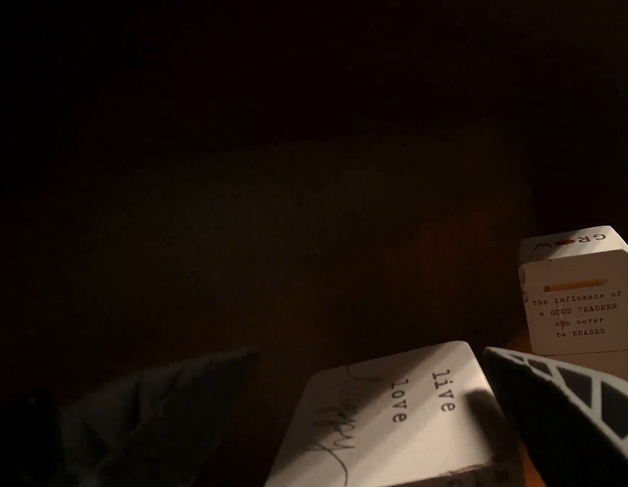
[request] Compute the depth of pixel <556, 113> in camera coordinates. Report lengths in cm. Just the number.
[reply] 51.7
[request] Compute the depth of pixel <591, 293> in camera coordinates. Report lengths in cm. Just the number.
[reply] 20.7
[request] Compute the depth of pixel <381, 112> in camera coordinates. Report lengths in cm. Just the number.
[reply] 30.3
